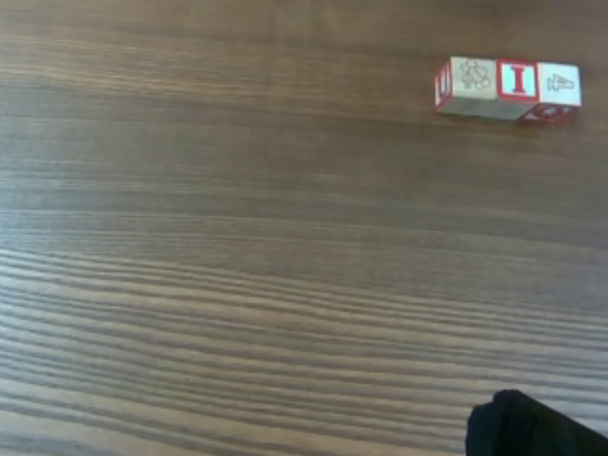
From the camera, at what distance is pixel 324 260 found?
16.48 inches

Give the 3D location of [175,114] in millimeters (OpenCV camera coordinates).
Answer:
(-91, -80, 422)

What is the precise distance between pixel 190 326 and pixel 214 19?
224 mm

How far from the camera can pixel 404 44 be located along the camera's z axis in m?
0.47

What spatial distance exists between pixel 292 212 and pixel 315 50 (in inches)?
4.95

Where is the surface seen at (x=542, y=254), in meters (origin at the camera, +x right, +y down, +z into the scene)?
(0.157, 0.017, 0.451)

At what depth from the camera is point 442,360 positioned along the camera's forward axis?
1.374 ft

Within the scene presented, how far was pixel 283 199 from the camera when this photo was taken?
423 mm

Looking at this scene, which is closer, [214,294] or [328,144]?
[214,294]

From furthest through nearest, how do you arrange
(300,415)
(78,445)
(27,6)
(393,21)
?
1. (393,21)
2. (27,6)
3. (300,415)
4. (78,445)

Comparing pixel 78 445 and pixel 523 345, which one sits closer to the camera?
pixel 78 445

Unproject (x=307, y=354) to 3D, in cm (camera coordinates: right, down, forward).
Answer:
(0.1, 8.1, 40.1)

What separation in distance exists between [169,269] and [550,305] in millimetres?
253

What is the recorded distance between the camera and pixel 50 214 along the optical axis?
0.39 meters

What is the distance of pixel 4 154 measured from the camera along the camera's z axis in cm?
39.1

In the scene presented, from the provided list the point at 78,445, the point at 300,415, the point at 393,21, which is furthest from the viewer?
the point at 393,21

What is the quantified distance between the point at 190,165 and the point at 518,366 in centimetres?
25.0

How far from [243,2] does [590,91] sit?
0.26 m

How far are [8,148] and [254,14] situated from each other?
0.20 metres

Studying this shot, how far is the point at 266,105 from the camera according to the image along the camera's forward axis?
43.7 centimetres

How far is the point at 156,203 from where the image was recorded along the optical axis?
1.325ft

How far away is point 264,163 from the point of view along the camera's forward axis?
0.43 meters

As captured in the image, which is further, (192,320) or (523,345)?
(523,345)
